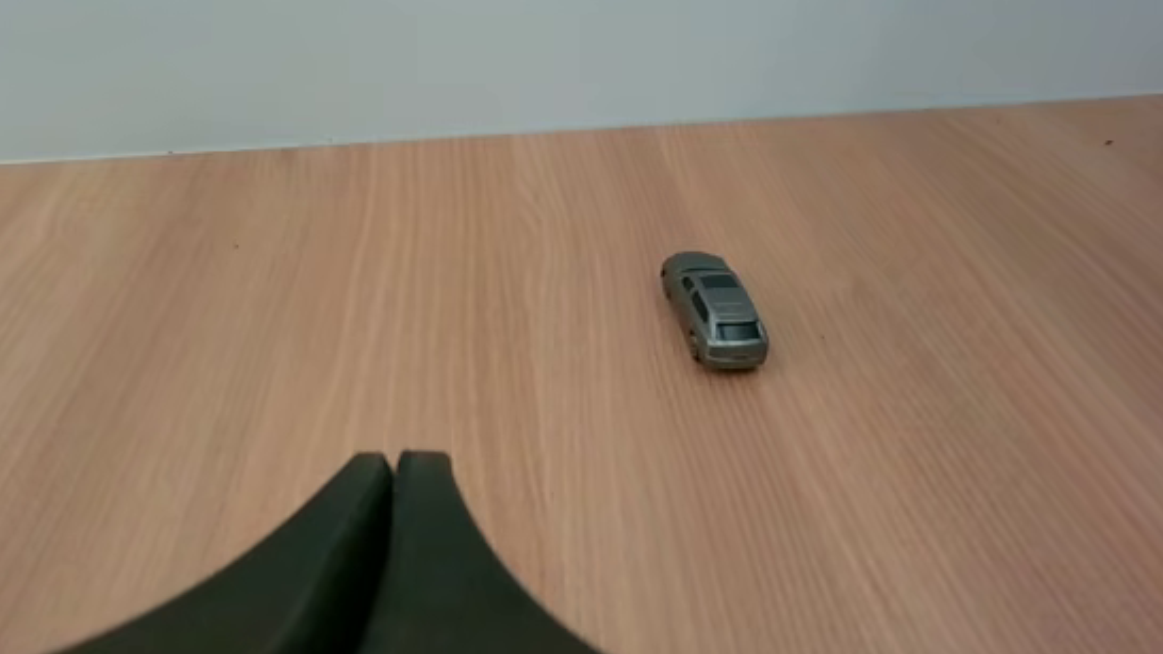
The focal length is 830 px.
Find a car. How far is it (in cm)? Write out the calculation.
Pixel: (718, 309)
Edges: (683, 327), (748, 294)
Size in the image = sqrt((748 - 683)^2 + (327 - 294)^2) = 73 px
True size ≈ 2.8 cm
Depth = focal length * true size / size in the image = 830 * 2.8 / 73 = 31.8 cm
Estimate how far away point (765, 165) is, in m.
0.445
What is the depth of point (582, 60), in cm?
46.7
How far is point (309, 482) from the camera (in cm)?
28.1
